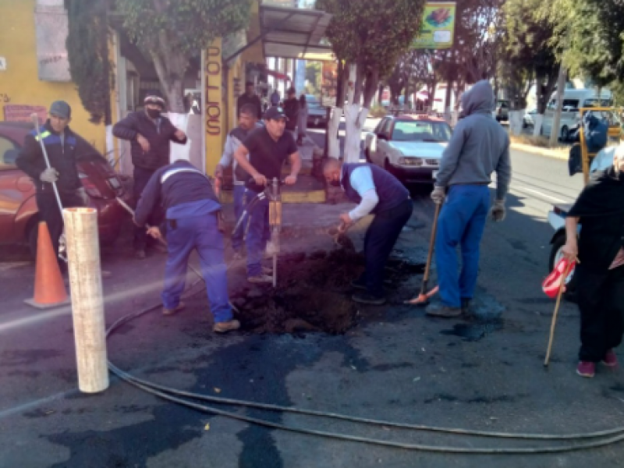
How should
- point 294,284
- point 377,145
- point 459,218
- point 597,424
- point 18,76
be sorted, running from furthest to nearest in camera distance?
point 377,145
point 18,76
point 294,284
point 459,218
point 597,424

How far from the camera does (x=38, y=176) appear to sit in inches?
230

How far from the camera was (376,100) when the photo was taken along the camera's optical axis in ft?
222

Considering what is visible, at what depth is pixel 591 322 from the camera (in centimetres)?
424

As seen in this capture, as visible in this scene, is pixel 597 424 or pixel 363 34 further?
pixel 363 34

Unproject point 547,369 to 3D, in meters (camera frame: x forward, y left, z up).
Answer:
(4.42, -1.77, -1.02)

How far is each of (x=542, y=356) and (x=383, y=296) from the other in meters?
1.70

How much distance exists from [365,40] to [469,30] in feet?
66.4

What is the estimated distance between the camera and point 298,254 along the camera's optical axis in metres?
7.57

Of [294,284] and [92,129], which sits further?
[92,129]

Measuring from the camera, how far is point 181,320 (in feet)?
17.4

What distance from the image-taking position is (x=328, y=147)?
520 inches

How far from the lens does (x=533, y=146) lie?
26609 millimetres

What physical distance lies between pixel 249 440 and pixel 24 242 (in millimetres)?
4541

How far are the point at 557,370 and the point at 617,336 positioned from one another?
1.61 feet

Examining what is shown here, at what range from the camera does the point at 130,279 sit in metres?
6.48

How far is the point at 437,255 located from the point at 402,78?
43.7 meters

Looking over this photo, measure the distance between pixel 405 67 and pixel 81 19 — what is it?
3547 cm

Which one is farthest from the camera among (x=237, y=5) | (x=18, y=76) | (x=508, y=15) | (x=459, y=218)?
(x=508, y=15)

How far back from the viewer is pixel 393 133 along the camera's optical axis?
14.0 m

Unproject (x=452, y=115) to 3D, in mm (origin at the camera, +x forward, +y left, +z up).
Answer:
(23875, -5687, 4832)

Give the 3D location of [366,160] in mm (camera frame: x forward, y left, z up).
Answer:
(16172, -1513, 2028)

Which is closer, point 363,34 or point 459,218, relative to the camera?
point 459,218
